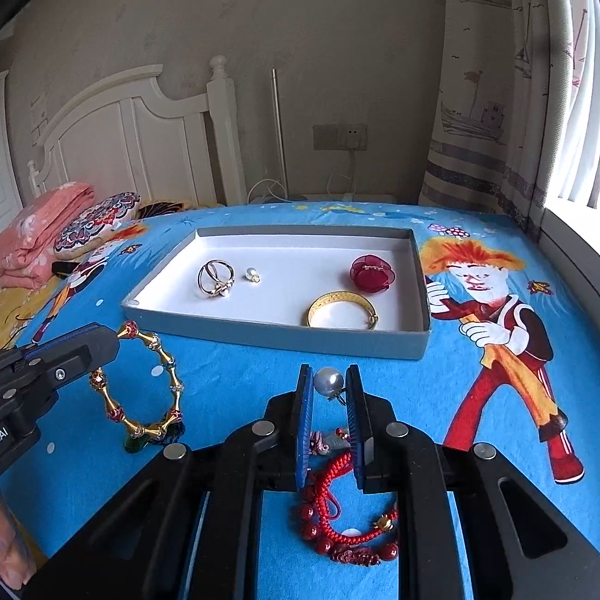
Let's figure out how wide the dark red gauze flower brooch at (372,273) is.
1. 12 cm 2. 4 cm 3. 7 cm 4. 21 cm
2
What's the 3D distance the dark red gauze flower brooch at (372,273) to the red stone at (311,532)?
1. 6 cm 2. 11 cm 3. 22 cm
3
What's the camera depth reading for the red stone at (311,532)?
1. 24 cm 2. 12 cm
2
